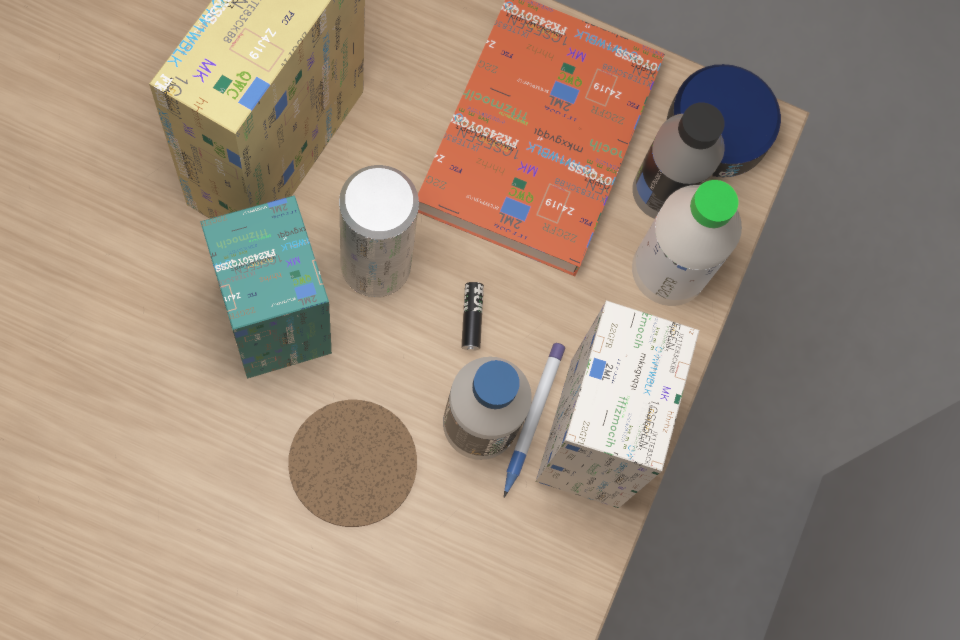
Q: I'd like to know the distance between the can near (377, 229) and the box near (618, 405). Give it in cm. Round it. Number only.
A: 20
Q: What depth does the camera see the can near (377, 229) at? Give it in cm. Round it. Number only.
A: 90
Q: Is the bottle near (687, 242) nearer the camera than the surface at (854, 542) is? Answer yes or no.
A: Yes.
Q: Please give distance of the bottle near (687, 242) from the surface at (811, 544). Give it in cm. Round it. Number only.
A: 103
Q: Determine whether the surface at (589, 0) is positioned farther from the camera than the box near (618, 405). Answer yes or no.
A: Yes.
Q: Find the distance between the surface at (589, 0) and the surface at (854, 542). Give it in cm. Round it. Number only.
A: 96
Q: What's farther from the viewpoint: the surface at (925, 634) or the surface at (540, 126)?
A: surface at (925, 634)
